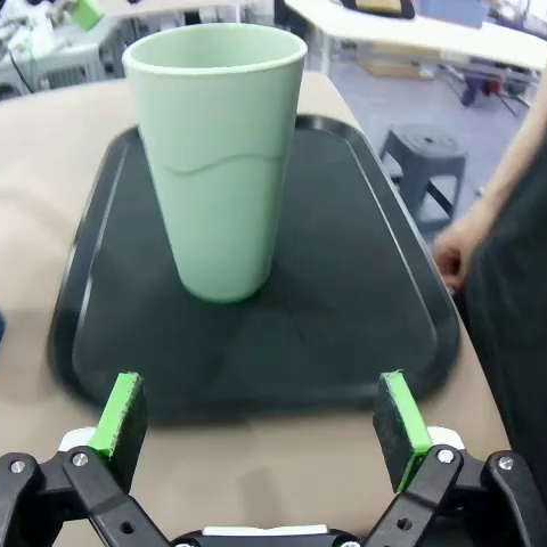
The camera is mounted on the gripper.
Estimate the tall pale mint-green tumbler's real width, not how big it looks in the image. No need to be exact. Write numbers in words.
seven centimetres
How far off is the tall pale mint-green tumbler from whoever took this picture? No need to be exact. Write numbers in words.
eighteen centimetres
